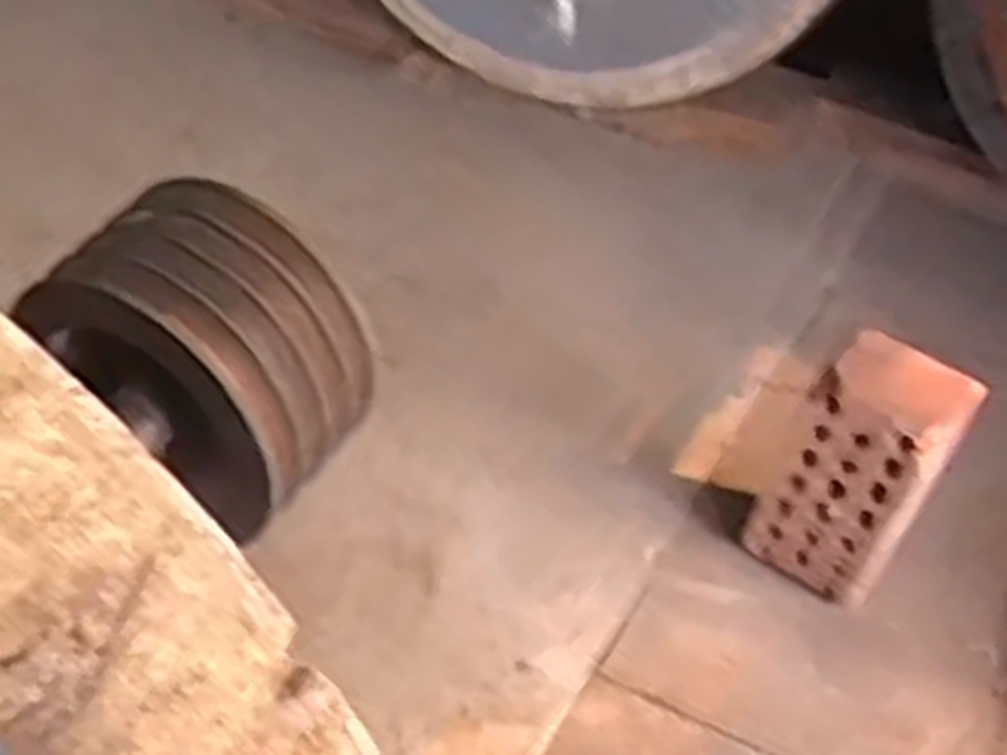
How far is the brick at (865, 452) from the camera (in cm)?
112.0
